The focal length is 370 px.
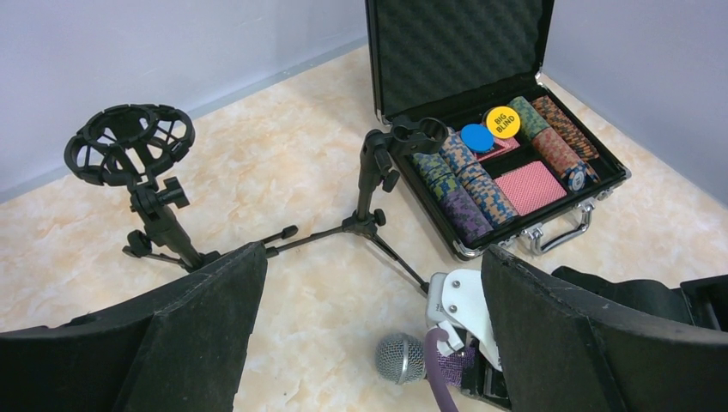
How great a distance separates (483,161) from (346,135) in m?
0.206

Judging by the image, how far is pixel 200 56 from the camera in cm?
52.1

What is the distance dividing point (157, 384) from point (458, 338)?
22.3cm

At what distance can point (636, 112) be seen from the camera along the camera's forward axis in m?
0.655

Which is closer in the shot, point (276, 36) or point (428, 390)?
point (428, 390)

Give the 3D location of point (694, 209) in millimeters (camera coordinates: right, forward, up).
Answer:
(489, 553, -4)

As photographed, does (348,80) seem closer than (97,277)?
No

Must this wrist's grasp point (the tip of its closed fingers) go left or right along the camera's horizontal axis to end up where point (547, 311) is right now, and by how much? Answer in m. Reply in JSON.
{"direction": "right", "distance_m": 0.044}

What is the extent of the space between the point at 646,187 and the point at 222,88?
0.677 metres

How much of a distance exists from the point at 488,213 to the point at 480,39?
0.844 feet

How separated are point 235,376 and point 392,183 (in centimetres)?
24.3

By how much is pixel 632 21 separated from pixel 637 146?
20.0 centimetres

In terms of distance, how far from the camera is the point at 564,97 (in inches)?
25.75

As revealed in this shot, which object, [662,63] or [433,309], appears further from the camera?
[662,63]

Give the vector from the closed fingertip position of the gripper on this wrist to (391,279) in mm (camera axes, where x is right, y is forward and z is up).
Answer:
(27, 303, -70)

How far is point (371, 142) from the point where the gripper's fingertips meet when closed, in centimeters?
17.0

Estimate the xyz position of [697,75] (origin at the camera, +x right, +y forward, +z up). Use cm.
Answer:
(50.1, 56.1, 19.9)

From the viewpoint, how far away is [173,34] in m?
0.476

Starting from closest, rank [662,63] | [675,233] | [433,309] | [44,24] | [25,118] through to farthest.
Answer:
[433,309] → [44,24] → [25,118] → [675,233] → [662,63]

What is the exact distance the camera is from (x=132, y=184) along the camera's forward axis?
27.0 cm

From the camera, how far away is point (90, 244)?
1.426 ft

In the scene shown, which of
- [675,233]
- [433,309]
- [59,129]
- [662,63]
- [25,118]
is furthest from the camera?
[662,63]

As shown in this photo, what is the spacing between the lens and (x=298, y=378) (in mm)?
386

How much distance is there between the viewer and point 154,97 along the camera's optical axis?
0.520m

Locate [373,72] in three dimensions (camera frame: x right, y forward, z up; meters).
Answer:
(0.005, 0.484, 0.175)

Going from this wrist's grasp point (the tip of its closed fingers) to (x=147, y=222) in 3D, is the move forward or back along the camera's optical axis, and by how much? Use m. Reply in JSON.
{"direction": "forward", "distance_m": 0.121}

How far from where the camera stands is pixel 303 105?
0.579m
